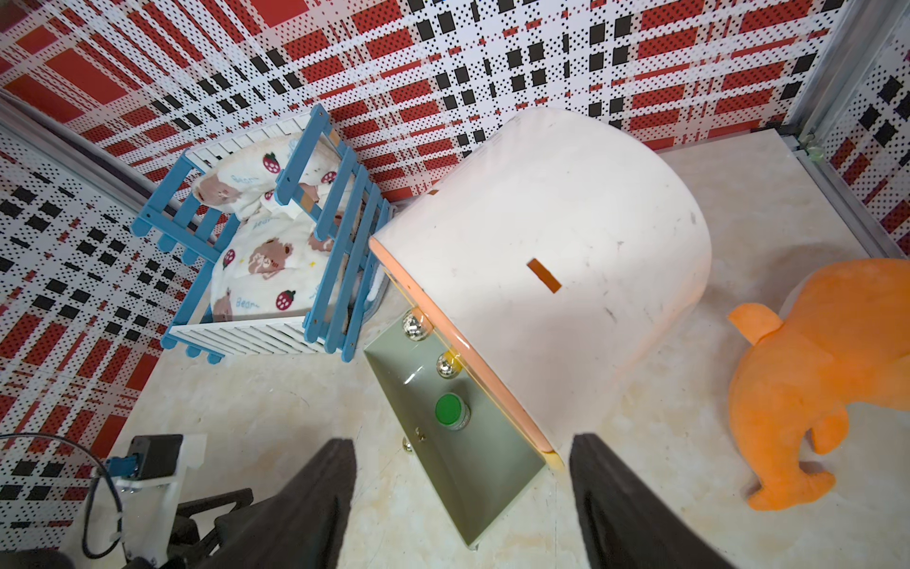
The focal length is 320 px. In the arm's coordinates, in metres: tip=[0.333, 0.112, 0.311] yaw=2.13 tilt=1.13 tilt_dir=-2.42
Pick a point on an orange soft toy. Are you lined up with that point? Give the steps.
Orange soft toy: at (812, 369)
Going straight down, the gripper lands at: (551, 514)
Error right in the image ≈ 0.230 m
Error up in the image ≈ 0.088 m
Image right, in the arm's axes = (cos(yaw), sin(yaw)) = (cos(2.13), sin(2.13)) = (-0.531, 0.848)
Image up, in the arm's axes = (-sin(yaw), cos(yaw)) = (-0.848, -0.531)
Move = error right × image right + error up × image up = 0.230 × (-0.531, 0.848) + 0.088 × (-0.848, -0.531) = (-0.197, 0.148) m
New position = tip + move = (0.333, 0.112) + (-0.197, 0.148) = (0.136, 0.260) m
Length of the move = √((-0.197)² + 0.148²) = 0.246 m
Lined up (within 0.02 m)? 0.246 ≥ 0.02, so no
